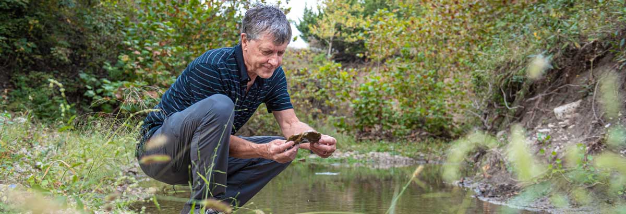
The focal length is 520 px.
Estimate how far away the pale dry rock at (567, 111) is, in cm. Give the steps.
Opposite edges: (552, 110), (582, 101)
Real span: about 26.3 cm
Apparent span = sqrt((582 - 552)^2 + (110 - 101)^2) = 31 px
Distance from the camera = focal length * real span / apparent span = 520 * 26.3 / 31 = 441.2 cm
